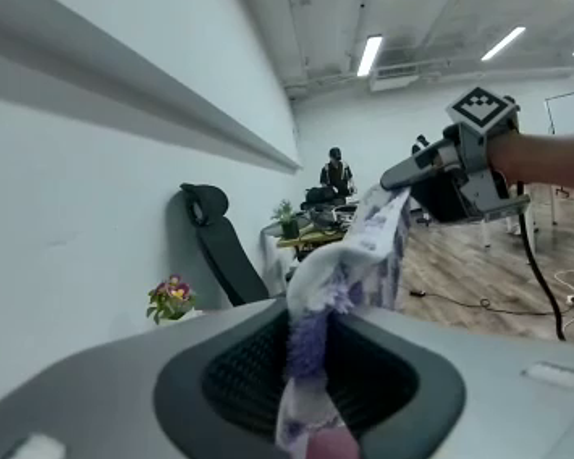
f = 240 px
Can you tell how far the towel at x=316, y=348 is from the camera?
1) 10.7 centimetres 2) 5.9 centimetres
1
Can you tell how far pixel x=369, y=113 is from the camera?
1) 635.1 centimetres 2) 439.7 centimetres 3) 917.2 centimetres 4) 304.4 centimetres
2
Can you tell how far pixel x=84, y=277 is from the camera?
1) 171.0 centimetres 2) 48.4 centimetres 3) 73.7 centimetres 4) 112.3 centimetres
2
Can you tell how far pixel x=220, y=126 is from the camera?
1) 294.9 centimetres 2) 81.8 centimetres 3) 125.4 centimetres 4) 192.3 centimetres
3
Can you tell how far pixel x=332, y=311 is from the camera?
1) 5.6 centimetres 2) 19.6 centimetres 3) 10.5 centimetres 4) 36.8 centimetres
3
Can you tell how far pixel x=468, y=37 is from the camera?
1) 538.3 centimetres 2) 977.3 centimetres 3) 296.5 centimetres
3
